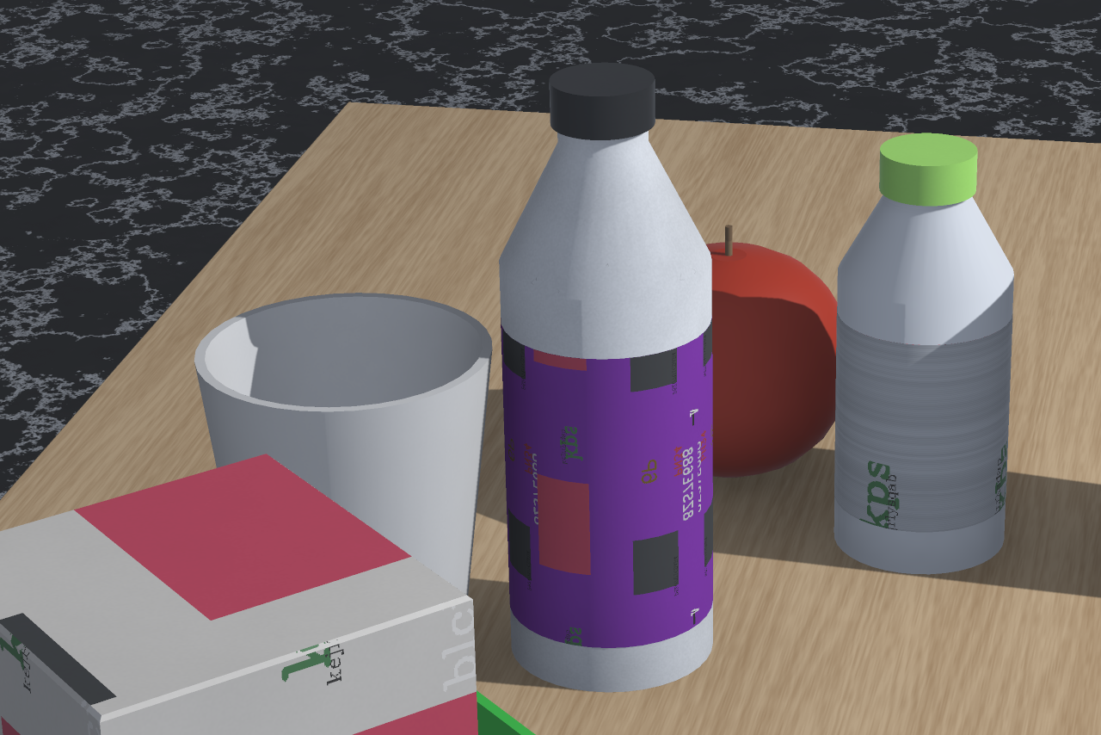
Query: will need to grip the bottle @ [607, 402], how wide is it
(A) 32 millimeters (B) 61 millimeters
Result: B
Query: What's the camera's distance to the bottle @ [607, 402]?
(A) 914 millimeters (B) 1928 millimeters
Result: A
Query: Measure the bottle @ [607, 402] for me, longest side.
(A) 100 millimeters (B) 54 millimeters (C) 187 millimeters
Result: C
